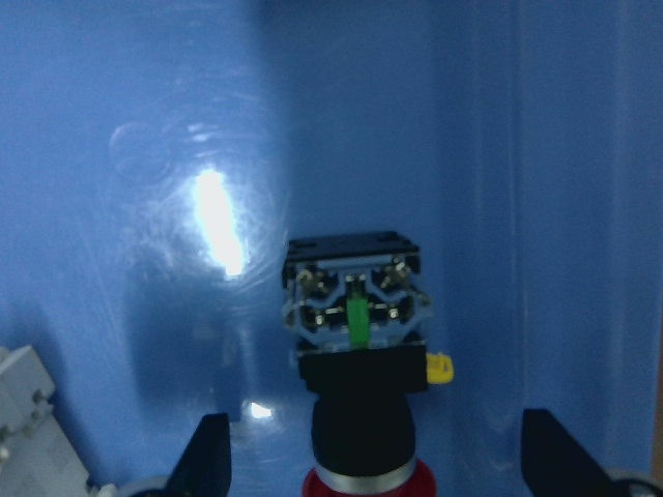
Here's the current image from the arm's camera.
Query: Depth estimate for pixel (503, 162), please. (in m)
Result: 0.139 m.
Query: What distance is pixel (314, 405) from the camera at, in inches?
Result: 5.5 in.
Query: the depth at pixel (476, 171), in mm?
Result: 139 mm.
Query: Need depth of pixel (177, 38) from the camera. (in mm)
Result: 124 mm.
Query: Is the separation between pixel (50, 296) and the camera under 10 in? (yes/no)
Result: Yes.
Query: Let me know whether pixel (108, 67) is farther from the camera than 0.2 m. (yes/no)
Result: No.
